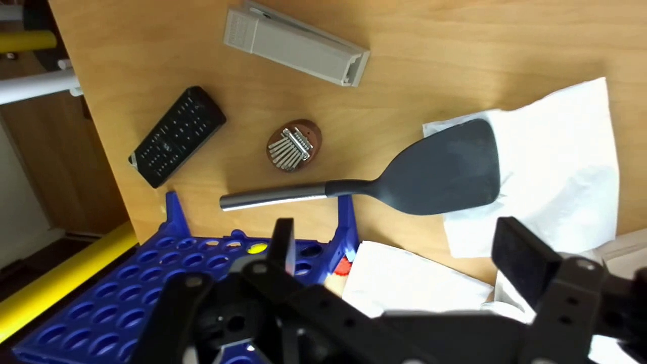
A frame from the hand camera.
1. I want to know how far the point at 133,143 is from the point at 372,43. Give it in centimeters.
36.5 cm
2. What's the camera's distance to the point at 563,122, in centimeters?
33.2 cm
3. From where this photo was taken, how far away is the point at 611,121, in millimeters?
327 mm
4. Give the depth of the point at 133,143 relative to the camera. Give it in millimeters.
525 mm
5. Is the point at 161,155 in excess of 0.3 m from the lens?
yep
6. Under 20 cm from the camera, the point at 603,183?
nope
